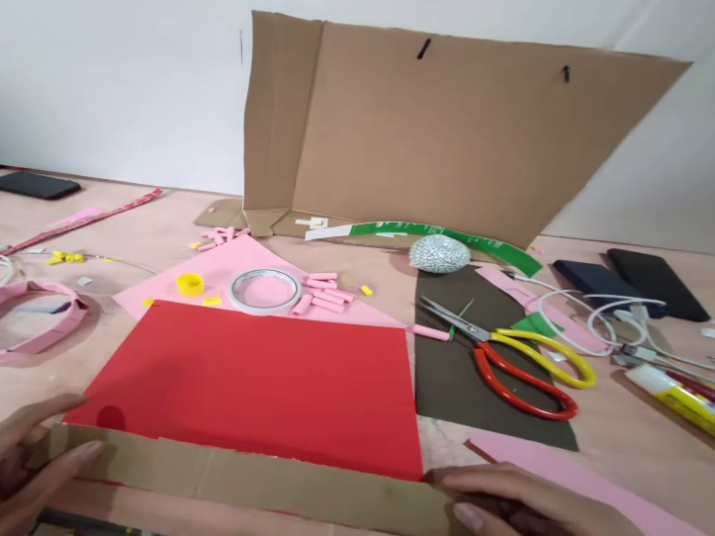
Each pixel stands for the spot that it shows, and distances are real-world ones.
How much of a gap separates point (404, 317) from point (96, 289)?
1.278ft

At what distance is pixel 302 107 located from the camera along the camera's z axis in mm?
428

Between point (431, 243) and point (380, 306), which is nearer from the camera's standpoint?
point (380, 306)

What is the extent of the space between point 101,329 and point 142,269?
118 millimetres

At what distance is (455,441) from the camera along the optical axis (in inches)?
11.84

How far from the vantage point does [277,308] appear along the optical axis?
37.0cm

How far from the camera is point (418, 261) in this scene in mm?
470

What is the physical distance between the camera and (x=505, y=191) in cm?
51.9

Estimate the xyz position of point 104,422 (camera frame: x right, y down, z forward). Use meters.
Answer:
(-0.215, 0.177, 0.234)

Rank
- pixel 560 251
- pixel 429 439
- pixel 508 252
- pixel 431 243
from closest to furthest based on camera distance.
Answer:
pixel 429 439 → pixel 431 243 → pixel 508 252 → pixel 560 251

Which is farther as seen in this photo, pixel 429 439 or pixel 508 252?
pixel 508 252

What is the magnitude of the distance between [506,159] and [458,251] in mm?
182

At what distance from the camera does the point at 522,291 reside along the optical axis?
505mm

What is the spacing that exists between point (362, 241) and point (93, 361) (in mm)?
411

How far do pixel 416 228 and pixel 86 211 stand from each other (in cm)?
56.6

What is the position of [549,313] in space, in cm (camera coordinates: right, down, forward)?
(25.2, 8.1, 48.3)

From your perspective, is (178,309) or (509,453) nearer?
(509,453)

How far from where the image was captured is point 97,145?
0.560m

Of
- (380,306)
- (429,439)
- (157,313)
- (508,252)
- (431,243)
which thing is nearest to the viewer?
(429,439)

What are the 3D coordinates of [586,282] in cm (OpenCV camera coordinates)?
(32.3, 2.7, 52.8)

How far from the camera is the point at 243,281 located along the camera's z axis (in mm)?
396

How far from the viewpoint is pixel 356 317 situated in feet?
1.253

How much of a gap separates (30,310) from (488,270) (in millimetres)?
620
